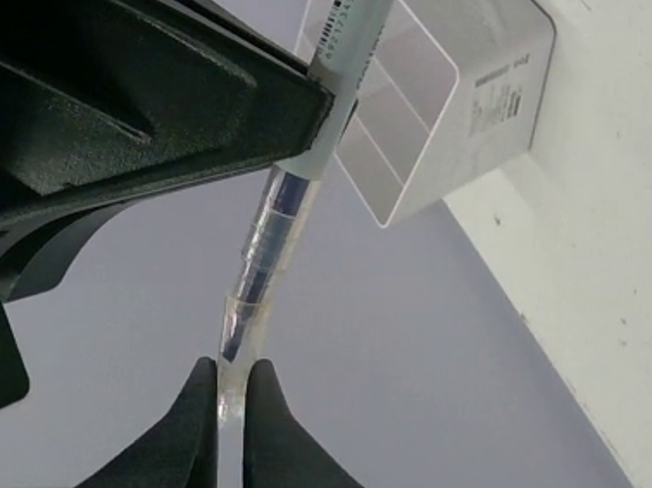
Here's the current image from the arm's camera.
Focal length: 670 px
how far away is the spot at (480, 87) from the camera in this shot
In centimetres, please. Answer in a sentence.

From the lens, the spot at (480, 87) is about 45.8 centimetres away.

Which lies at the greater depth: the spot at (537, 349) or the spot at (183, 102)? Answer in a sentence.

Depth comparison of the spot at (537, 349) and the spot at (183, 102): the farther is the spot at (537, 349).

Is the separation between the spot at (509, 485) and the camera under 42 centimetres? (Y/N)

N

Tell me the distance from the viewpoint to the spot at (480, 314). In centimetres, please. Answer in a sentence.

The estimated depth of the spot at (480, 314) from the camera is 81.3 centimetres.

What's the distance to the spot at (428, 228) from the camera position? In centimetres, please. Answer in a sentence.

The spot at (428, 228) sits 87.5 centimetres from the camera.

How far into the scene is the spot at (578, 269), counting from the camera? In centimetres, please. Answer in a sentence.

The depth of the spot at (578, 269) is 58.1 centimetres.

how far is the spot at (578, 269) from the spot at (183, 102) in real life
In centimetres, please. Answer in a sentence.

The direct distance between the spot at (183, 102) and the spot at (578, 269) works out to 51.7 centimetres.

